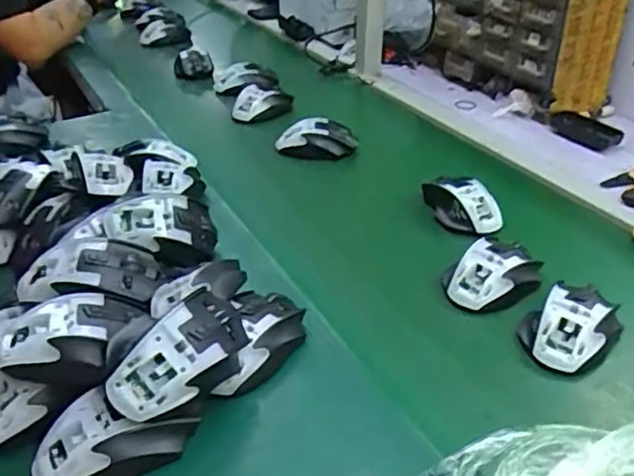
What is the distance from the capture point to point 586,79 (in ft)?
3.212

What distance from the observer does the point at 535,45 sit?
947 mm

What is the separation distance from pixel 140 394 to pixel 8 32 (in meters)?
1.299

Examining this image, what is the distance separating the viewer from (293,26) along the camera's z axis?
4.967ft

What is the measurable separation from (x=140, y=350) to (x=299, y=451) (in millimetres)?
143

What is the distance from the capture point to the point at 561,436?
39.5 cm

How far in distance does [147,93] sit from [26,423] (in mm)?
945

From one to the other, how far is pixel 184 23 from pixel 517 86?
827 millimetres

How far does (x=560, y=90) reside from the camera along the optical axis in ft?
3.164

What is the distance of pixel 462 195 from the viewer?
2.355 feet

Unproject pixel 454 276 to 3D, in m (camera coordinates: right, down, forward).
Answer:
(0.139, 0.039, 0.611)

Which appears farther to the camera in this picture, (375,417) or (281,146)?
(281,146)

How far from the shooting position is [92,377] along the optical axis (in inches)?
18.08

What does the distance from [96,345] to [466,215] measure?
44.3 centimetres

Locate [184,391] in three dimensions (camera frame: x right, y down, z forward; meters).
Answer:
(-0.096, 0.110, 0.442)

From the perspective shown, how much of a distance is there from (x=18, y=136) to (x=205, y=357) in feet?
2.100

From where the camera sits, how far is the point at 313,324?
0.574 meters

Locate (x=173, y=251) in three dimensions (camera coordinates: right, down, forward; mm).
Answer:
(-147, 14, 630)

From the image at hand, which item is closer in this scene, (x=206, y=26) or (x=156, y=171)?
(x=156, y=171)

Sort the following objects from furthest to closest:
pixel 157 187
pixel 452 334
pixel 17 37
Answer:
pixel 17 37 → pixel 157 187 → pixel 452 334

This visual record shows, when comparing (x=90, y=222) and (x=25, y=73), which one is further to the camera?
(x=25, y=73)

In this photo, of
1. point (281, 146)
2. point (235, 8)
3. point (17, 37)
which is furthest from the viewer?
point (235, 8)

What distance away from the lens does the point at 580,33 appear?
0.921 meters
